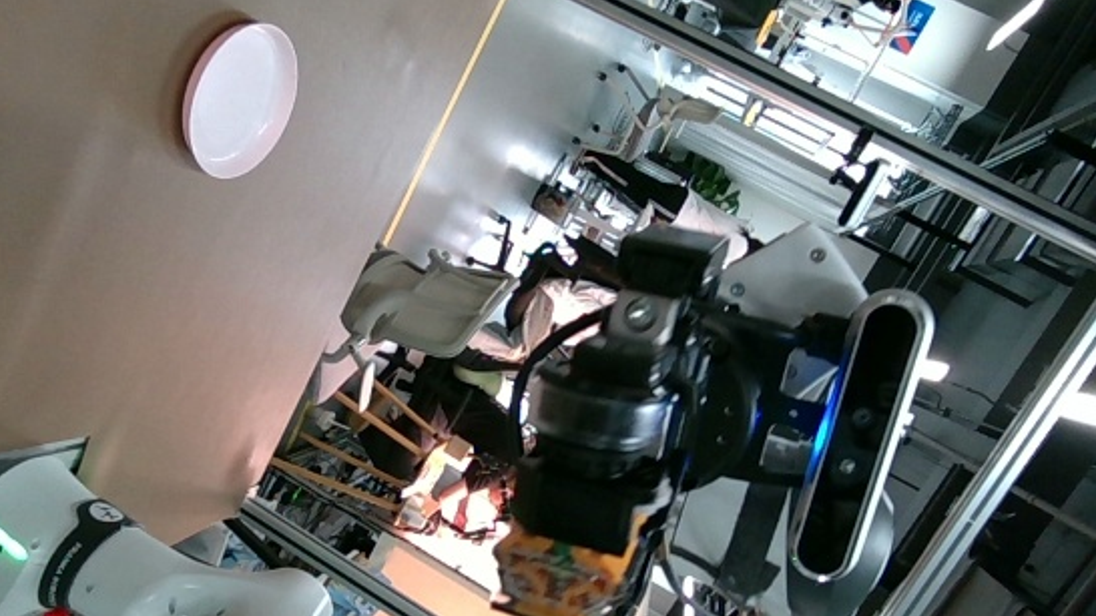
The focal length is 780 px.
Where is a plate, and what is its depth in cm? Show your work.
Location: (241, 91)
Opposite edges: (213, 176), (263, 25)
Size in the image = √((263 - 213)² + (176 - 25)²) = 159 px
True size ≈ 17.7 cm
Distance = focal length · true size / size in the image = 780 · 17.7 / 159 = 86.8 cm
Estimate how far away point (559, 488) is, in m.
0.271
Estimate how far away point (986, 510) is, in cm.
124.9
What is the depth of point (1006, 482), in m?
1.240
